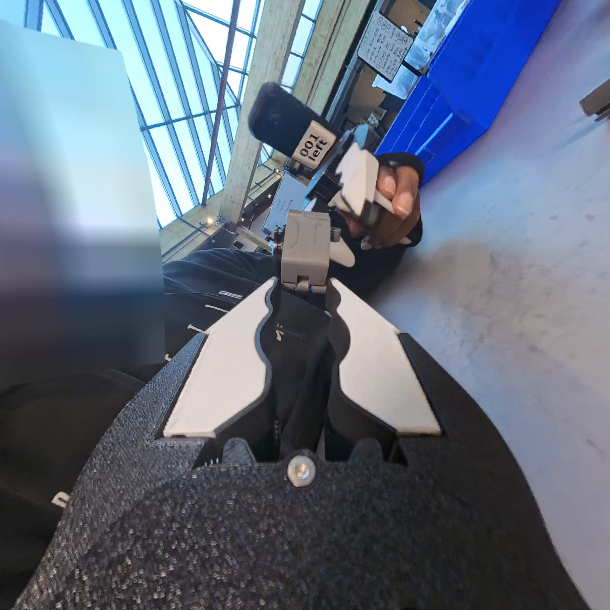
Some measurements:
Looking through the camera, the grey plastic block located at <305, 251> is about 0.13 m away.
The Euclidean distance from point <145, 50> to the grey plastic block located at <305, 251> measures 6.15 m.
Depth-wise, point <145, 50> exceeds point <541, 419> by 3.96 m.
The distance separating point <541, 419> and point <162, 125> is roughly 6.39 m.
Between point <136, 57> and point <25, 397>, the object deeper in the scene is point <136, 57>.
